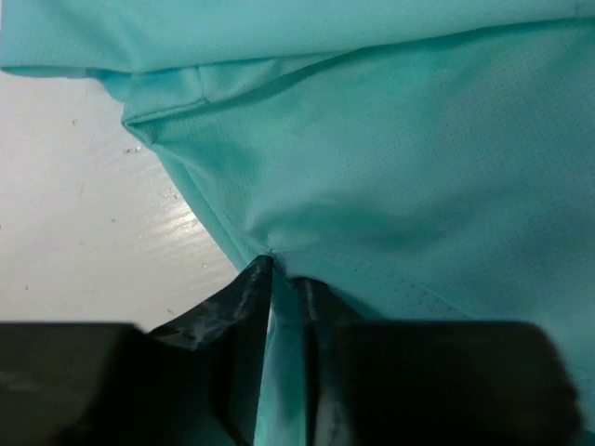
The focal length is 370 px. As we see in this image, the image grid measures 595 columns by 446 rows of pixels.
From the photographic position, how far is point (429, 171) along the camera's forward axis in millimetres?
118

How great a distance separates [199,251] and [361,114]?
9.4 cm

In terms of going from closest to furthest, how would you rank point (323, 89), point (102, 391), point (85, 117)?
1. point (102, 391)
2. point (323, 89)
3. point (85, 117)

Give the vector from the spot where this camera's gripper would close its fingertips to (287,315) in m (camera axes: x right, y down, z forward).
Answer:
(0.002, 0.020, 0.000)

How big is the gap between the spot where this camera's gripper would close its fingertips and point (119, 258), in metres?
0.085

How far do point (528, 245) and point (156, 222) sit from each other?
0.150m

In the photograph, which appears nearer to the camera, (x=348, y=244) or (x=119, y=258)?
(x=348, y=244)

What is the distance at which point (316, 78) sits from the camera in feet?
0.427

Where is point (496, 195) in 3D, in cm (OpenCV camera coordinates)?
(6.3, -1.0, 11.5)

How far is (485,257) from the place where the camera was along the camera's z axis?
117mm

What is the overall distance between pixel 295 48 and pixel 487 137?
0.213ft

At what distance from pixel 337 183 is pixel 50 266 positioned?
155mm

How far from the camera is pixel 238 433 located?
0.080 meters

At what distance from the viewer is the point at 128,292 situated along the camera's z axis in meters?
0.179

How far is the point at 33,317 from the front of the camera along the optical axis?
7.51 inches

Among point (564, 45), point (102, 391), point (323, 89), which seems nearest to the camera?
point (102, 391)

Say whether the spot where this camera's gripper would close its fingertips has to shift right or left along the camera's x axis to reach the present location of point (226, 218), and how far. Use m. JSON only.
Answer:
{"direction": "left", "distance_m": 0.023}

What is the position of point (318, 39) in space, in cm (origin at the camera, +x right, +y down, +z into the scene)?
(0.6, -5.5, 10.6)

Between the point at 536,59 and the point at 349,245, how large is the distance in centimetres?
8.0

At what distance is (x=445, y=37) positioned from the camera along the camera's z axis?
113 mm

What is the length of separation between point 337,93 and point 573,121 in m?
0.072

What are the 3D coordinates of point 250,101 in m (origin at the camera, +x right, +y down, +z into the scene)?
(-0.018, -0.047, 0.137)

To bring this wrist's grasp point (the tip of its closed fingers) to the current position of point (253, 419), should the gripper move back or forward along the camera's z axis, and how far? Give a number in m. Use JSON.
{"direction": "back", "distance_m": 0.048}

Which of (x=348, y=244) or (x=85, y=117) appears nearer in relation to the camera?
(x=348, y=244)

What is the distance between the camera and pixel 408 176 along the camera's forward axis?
120 millimetres

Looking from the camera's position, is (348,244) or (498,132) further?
(348,244)

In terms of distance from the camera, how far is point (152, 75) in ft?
0.423
